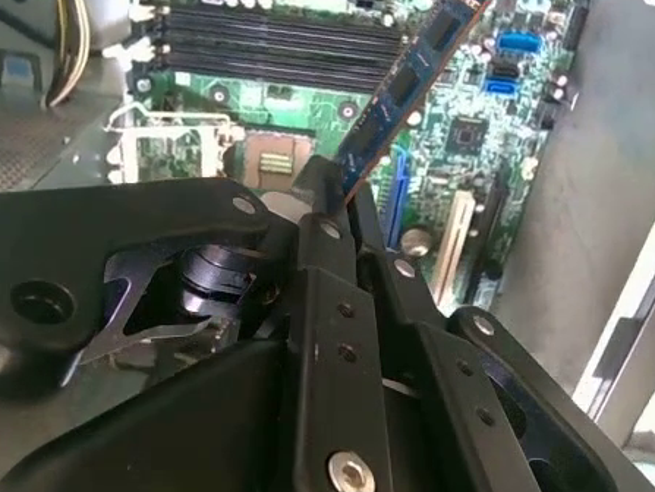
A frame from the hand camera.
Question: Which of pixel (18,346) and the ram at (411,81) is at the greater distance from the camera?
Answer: The ram at (411,81)

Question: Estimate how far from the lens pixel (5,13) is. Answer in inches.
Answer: 12.3 in

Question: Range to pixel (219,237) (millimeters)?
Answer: 103 mm

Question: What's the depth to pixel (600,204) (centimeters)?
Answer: 28.7 cm

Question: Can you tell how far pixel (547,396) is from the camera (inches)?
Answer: 4.1 in

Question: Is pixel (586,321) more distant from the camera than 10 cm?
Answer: Yep

